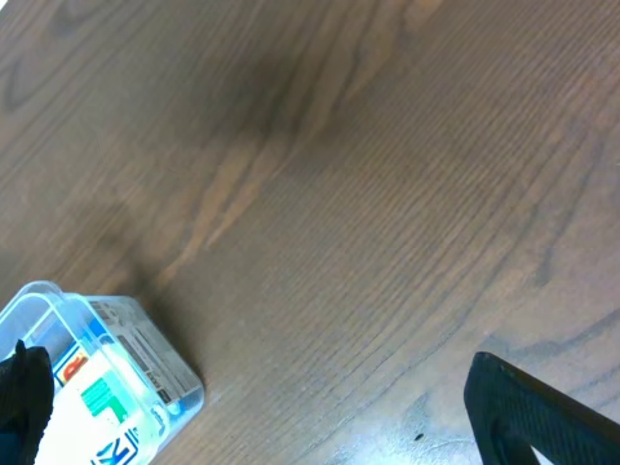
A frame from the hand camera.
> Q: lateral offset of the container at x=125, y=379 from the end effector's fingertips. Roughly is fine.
The arm's lateral step to align the jaws with the container at x=125, y=379 is 0.09 meters to the left.
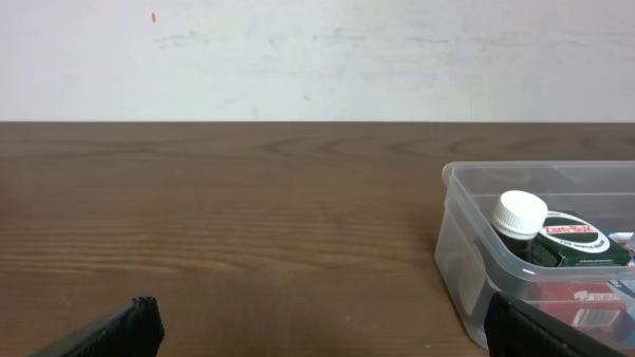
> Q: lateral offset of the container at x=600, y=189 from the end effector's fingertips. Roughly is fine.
The arm's lateral step to align the jaws with the container at x=600, y=189 is 0.27 meters to the right.
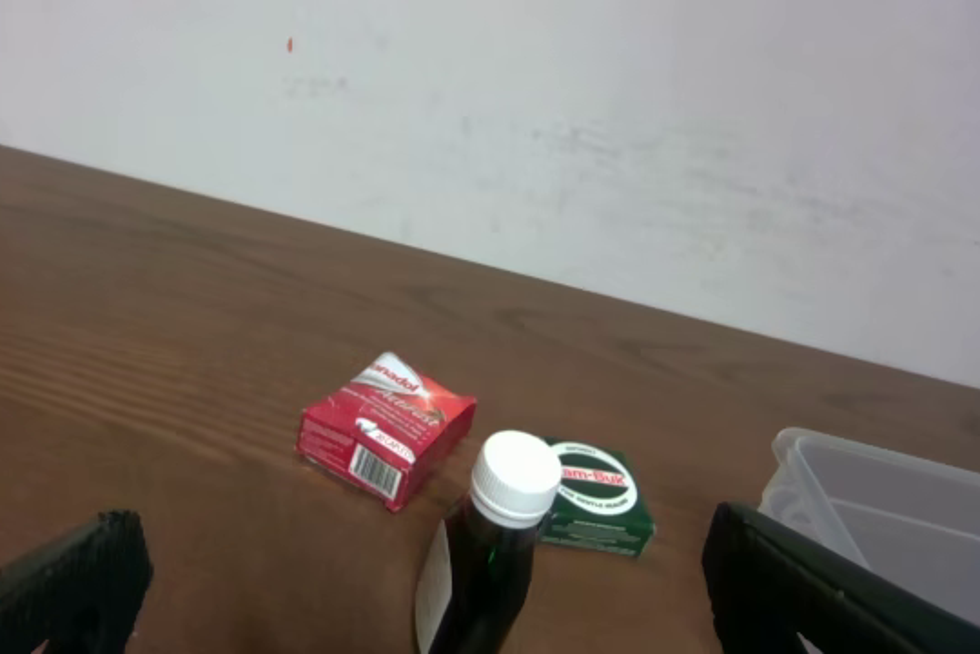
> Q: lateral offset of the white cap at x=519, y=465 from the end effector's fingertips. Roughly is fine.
The arm's lateral step to align the jaws with the white cap at x=519, y=465 is 0.04 meters to the right.
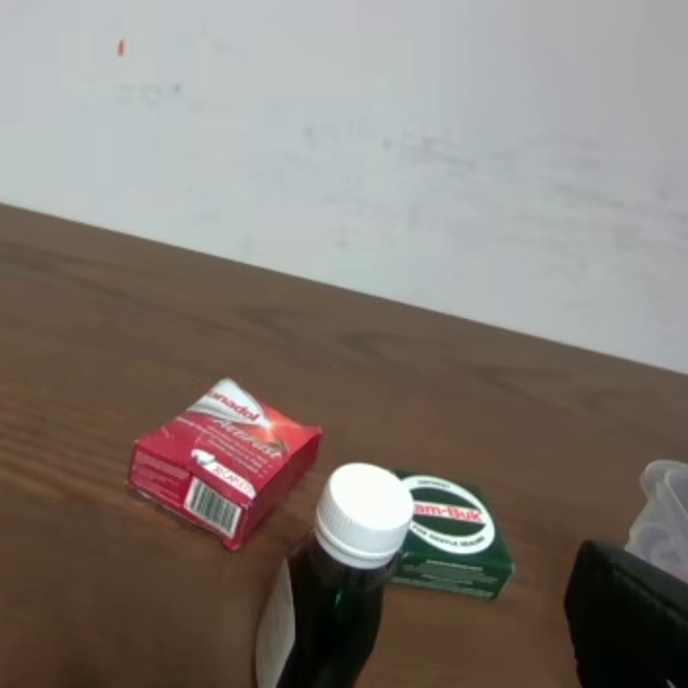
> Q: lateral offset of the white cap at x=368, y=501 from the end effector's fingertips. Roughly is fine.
The arm's lateral step to align the jaws with the white cap at x=368, y=501 is 0.04 meters to the right.
